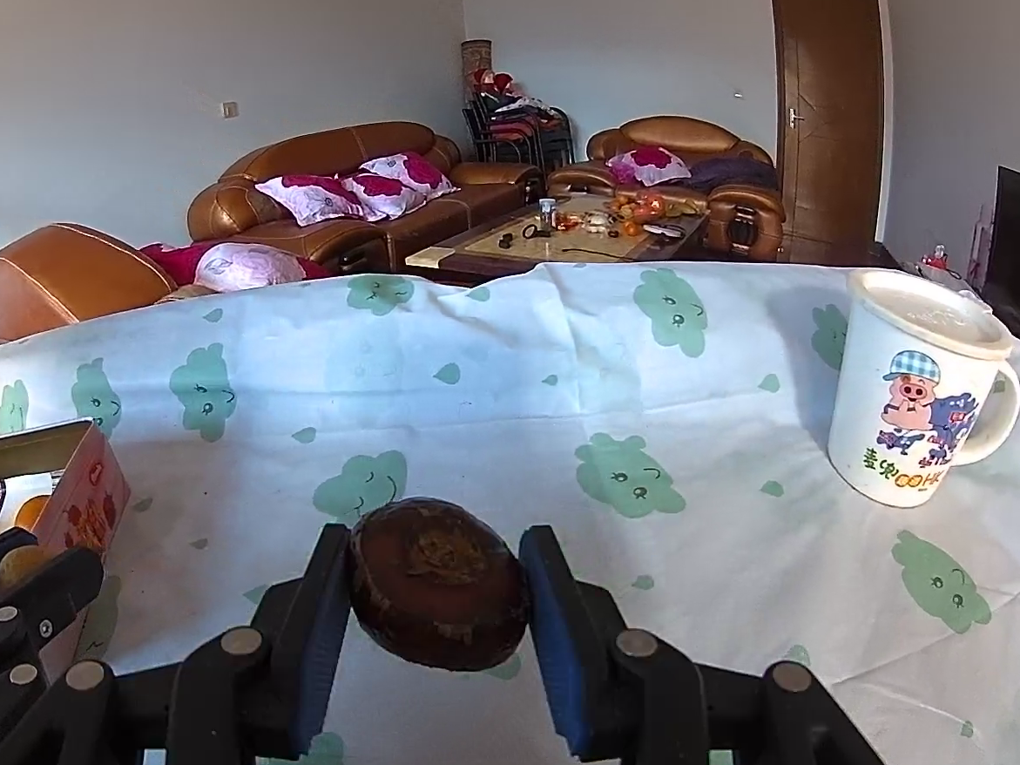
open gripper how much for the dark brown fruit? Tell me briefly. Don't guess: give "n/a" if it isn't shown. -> About 35 millimetres across.
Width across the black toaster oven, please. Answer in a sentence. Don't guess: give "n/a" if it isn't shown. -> n/a
